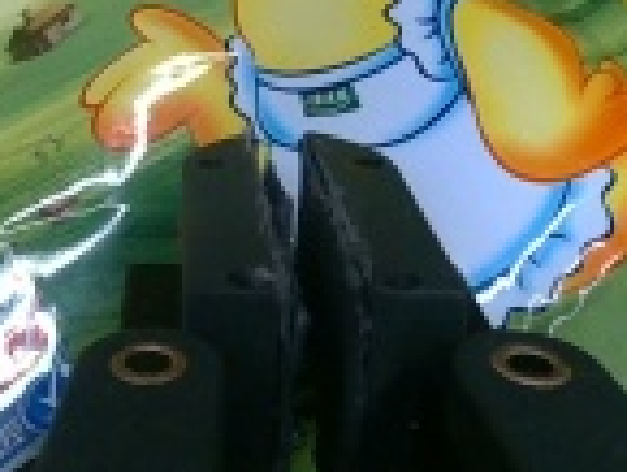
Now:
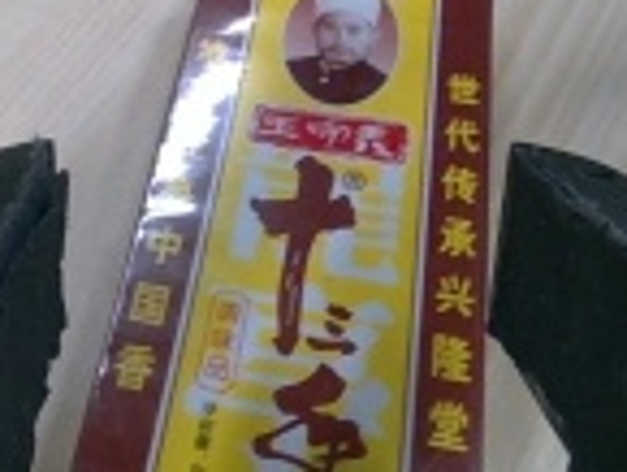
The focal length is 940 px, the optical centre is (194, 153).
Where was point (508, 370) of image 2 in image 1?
out of view
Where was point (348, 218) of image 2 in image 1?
out of view
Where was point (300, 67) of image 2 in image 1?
out of view
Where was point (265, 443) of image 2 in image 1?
out of view
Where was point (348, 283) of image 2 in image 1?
out of view
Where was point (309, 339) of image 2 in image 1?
out of view
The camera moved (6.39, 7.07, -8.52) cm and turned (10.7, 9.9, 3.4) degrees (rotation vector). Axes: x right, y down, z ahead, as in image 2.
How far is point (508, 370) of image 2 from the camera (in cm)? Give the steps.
Match in image 1: out of view, so can't triangulate
Depth ~ 17.1 cm
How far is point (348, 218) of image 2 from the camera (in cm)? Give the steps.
Match in image 1: out of view, so can't triangulate
Depth ~ 15.7 cm
